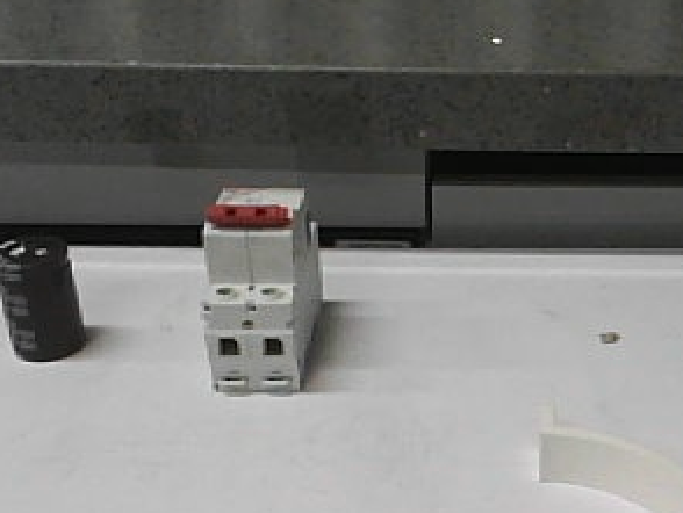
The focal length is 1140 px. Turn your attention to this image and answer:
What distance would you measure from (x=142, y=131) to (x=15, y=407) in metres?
0.151

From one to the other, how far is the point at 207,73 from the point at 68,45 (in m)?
0.078

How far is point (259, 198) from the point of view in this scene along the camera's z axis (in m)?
0.479

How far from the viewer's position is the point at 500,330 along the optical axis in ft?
1.666

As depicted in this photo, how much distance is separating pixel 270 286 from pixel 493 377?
3.93 inches

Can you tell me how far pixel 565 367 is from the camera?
0.477 m

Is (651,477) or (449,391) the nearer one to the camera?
(651,477)

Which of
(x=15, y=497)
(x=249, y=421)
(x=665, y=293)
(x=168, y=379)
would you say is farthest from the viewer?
(x=665, y=293)

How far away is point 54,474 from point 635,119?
296mm

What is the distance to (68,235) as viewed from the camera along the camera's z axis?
61.2 cm

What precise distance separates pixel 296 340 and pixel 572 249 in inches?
7.37

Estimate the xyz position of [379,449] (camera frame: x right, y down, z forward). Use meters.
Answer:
(0.014, 0.074, 0.434)

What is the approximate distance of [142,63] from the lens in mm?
548

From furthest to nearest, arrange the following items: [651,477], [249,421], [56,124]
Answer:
[56,124] > [249,421] > [651,477]

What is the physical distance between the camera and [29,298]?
49.3 cm

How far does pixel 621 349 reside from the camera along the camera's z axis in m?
0.487

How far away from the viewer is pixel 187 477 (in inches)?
16.77

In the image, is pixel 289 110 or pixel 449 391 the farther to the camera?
pixel 289 110

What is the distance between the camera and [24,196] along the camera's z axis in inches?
23.59

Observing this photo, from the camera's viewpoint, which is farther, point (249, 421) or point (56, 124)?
point (56, 124)

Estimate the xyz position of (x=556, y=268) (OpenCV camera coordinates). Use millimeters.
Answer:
(106, 5, 560)

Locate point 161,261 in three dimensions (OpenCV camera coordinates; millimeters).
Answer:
(-89, 3, 591)

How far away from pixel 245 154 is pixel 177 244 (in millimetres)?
66
